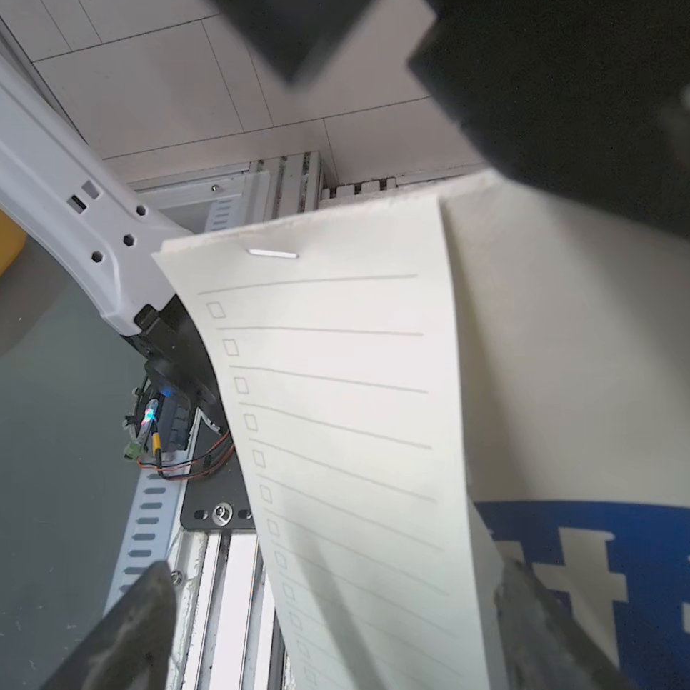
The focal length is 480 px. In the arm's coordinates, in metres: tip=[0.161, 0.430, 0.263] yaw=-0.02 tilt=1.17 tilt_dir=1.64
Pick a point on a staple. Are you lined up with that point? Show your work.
Staple: at (273, 253)
Spot straight below the gripper: (419, 686)
Gap right in the picture ≈ -0.008 m
Gap up in the picture ≈ 0.057 m
Picture right, in the arm's axes = (cos(yaw), sin(yaw)) = (cos(-0.02), sin(-0.02)) = (1.000, -0.020)
Picture up, in the arm's axes = (-sin(yaw), cos(yaw)) = (0.020, 1.000)
Move = gap right × picture right + gap up × picture up = -0.008 × (1.000, -0.020) + 0.057 × (0.020, 1.000) = (-0.007, 0.057) m
Target = tip + move = (0.161, 0.430) + (-0.007, 0.057) = (0.154, 0.487) m
Distance to move = √((-0.007)² + 0.057²) = 0.057 m
Lined up (within 0.02 m)? 0.057 ≥ 0.02, so no
